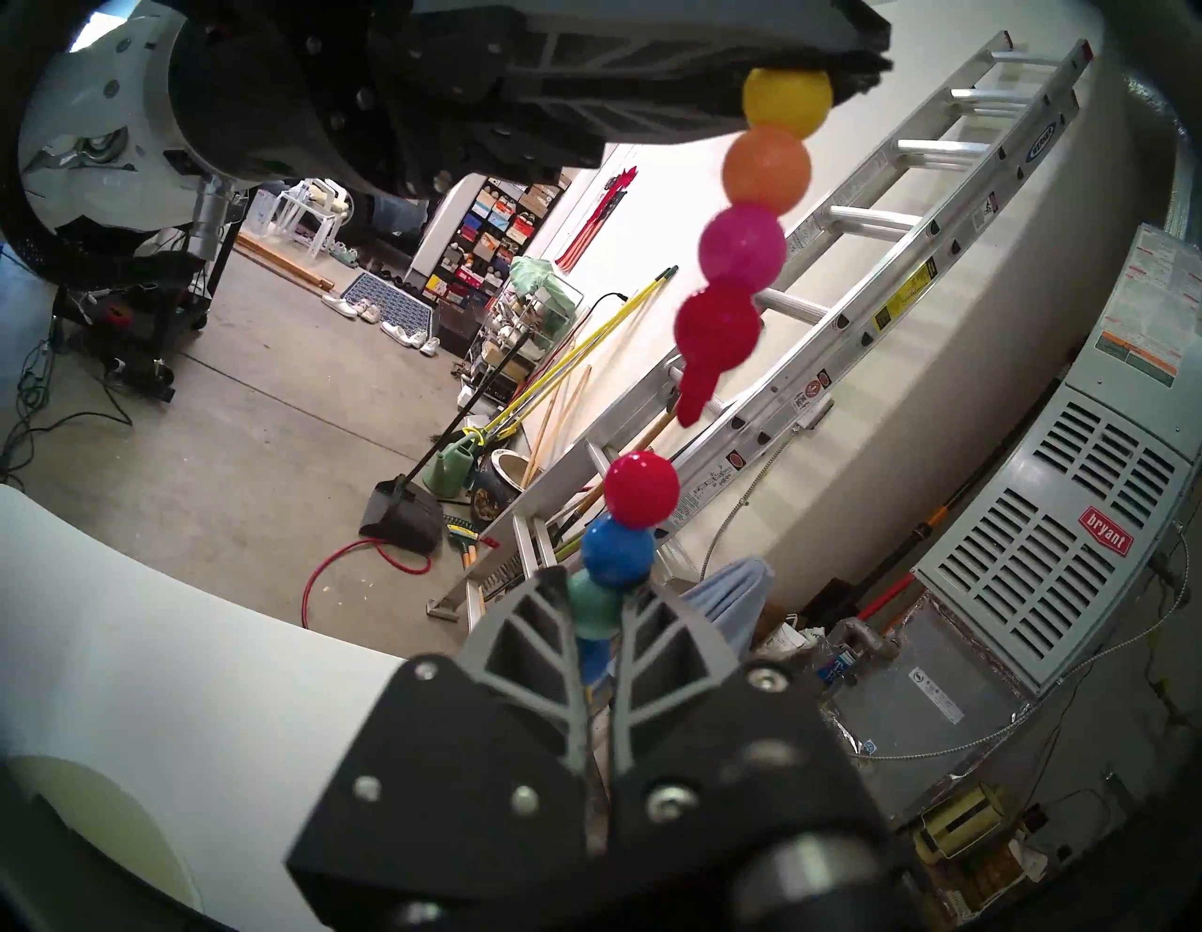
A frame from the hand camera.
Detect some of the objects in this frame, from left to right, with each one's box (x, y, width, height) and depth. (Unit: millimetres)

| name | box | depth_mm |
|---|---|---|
| black dustpan | [360, 478, 85, 78] | 1721 |
| blue cloth | [372, 197, 56, 37] | 4954 |
| green watering can | [422, 435, 54, 63] | 2064 |
| aluminum ladder | [427, 31, 666, 598] | 941 |
| black white pot | [471, 449, 58, 76] | 1958 |
| blue cloth | [683, 558, 91, 101] | 868 |

